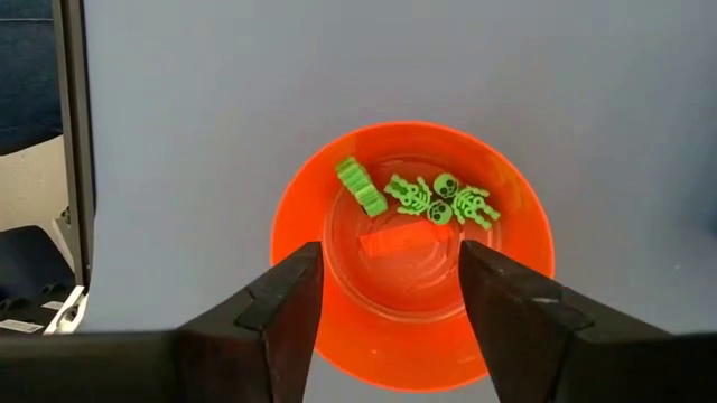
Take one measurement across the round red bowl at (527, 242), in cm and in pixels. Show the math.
Real size ~ 11.7 cm
Opposite edges: (332, 363), (481, 141)
Size in pixels = sqrt((481 - 332)**2 + (363 - 141)**2) = 267 px
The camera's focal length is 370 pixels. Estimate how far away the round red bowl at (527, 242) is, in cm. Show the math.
Depth = focal length * real size / size in pixels = 370 * 11.7 / 267 = 16.2 cm
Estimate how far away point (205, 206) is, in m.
0.22
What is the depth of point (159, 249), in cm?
22.8
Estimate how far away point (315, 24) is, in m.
0.19
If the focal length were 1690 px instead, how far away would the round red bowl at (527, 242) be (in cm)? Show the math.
Depth = focal length * real size / size in pixels = 1690 * 11.7 / 267 = 74.1 cm
